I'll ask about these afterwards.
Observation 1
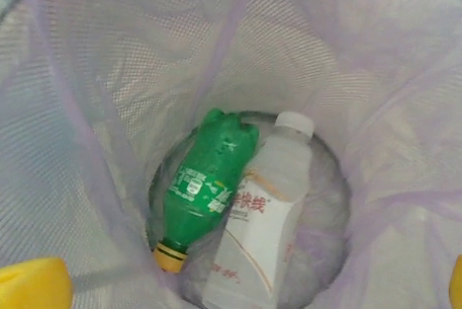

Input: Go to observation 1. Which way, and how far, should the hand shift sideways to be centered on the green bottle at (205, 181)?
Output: left: 0.051 m
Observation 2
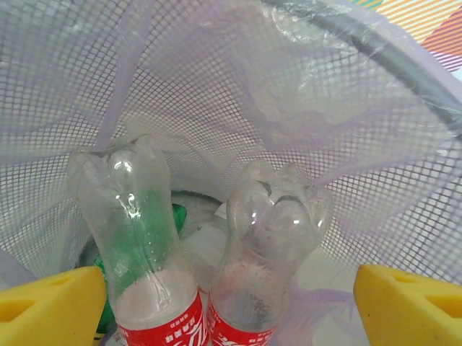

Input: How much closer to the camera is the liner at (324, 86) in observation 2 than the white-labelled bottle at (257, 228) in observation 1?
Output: 0.270 m
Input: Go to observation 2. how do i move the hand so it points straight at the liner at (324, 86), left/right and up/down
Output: right: 0.037 m / up: 0.055 m
